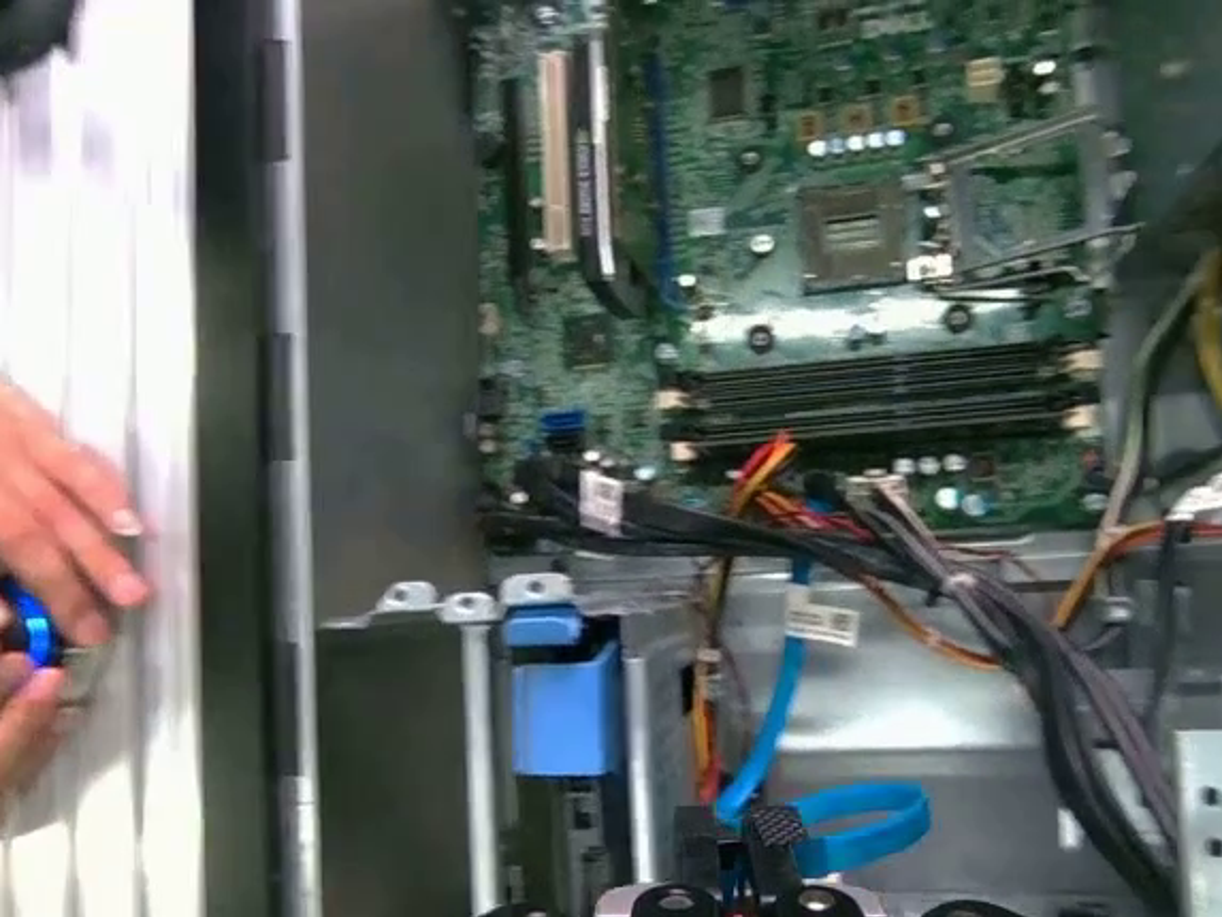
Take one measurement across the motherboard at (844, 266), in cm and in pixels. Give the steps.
True span ~ 24.8 cm
Edge pixels: (480, 266), (1110, 266)
Span in the image = 1110 - 480 = 630 px
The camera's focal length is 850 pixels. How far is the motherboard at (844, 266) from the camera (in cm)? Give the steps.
Depth = focal length * true span / span in the image = 850 * 24.8 / 630 = 33.5 cm
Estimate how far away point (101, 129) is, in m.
0.433
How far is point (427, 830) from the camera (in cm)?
28.9
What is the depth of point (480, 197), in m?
0.365
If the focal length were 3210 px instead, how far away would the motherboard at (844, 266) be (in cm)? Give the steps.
Depth = focal length * true span / span in the image = 3210 * 24.8 / 630 = 126.4 cm
